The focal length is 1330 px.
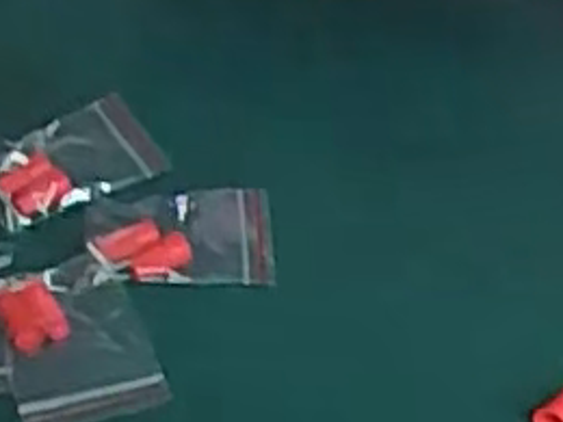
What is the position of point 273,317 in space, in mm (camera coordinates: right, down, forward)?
(-3, 38, 482)

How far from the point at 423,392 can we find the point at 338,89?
0.655 ft

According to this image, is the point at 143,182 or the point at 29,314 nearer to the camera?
the point at 29,314

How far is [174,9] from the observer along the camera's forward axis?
650 millimetres

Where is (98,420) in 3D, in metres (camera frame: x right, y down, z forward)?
(-0.061, 0.070, 0.438)

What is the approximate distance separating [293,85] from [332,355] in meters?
0.182

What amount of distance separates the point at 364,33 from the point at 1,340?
10.73 inches

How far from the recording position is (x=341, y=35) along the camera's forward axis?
646 mm

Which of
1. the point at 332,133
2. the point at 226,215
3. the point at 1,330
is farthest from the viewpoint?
the point at 332,133

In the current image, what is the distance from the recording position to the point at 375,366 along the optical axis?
0.472 m

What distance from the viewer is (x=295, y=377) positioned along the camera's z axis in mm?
463

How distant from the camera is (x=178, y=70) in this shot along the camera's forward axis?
62.1cm

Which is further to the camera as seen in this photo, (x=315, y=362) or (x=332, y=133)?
(x=332, y=133)

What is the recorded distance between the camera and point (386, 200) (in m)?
0.564

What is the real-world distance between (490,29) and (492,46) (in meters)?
0.014

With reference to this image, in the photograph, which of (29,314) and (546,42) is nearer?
(29,314)

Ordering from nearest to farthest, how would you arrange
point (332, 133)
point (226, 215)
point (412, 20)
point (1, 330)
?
point (1, 330), point (226, 215), point (332, 133), point (412, 20)

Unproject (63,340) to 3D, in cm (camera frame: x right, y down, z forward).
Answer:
(-7.6, 4.5, 46.1)

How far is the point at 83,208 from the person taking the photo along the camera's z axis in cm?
50.8

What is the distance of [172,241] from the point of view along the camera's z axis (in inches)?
19.54

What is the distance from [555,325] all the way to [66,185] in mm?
191

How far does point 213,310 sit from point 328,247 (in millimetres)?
69

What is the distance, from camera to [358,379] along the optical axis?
46.6 cm
